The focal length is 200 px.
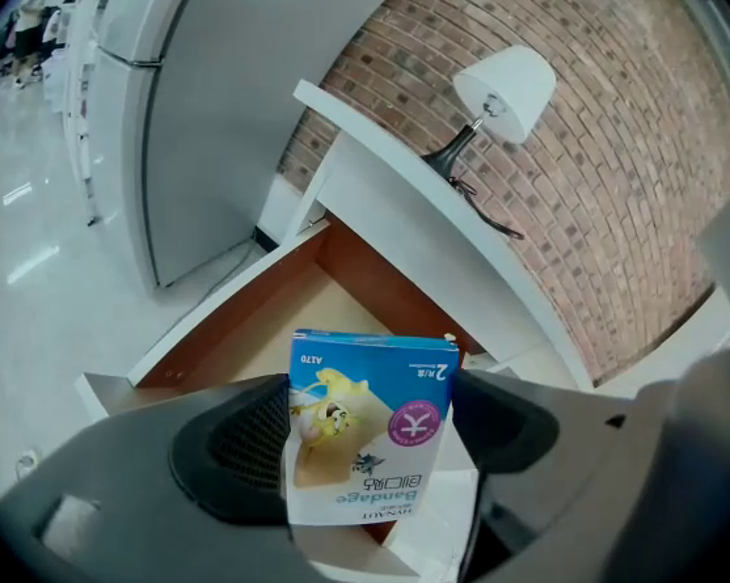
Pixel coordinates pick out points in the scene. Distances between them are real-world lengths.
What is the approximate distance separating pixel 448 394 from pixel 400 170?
11.9 centimetres

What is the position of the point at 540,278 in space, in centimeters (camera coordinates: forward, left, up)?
(63.7, -70.6, 4.4)

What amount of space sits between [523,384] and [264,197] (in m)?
0.947

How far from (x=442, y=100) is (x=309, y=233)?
63.3 cm

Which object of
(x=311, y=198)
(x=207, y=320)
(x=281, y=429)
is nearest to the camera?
(x=281, y=429)

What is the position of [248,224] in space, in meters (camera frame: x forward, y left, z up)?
(0.782, 0.523, 0.293)

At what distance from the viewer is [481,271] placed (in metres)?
0.169

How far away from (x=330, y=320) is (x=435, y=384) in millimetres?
246

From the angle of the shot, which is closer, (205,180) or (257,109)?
(257,109)

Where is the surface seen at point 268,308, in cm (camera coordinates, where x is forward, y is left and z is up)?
(27.3, 14.1, -2.6)

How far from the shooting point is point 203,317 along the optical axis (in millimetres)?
147

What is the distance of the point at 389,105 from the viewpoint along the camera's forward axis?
485 millimetres

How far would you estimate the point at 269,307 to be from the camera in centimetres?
27.5

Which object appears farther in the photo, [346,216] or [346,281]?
[346,281]

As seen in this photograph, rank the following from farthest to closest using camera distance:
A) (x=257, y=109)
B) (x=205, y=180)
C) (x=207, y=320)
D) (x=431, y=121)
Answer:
(x=431, y=121)
(x=205, y=180)
(x=257, y=109)
(x=207, y=320)

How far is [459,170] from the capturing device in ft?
1.781

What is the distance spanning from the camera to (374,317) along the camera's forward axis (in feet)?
1.157

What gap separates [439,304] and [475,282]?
4.7cm

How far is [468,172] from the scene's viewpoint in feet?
1.756

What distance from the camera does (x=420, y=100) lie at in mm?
451

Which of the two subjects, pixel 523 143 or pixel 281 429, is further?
pixel 523 143

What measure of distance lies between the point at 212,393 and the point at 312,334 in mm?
43

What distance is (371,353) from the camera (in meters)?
0.080
